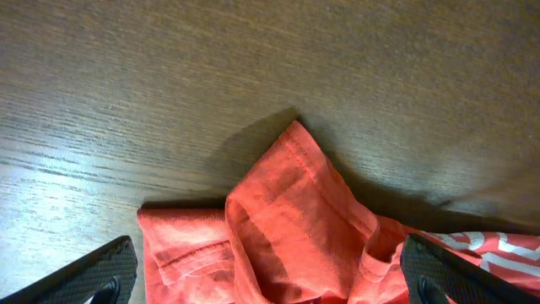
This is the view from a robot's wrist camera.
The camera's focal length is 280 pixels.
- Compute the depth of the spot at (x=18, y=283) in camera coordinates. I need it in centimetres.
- 22.2cm.
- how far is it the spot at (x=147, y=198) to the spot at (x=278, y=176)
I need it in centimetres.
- 9.5cm.
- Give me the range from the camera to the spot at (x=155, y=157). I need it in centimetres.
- 17.7cm.
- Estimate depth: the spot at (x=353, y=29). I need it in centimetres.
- 14.9cm.
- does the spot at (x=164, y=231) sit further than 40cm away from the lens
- No.
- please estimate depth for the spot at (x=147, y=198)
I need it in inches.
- 7.5in.
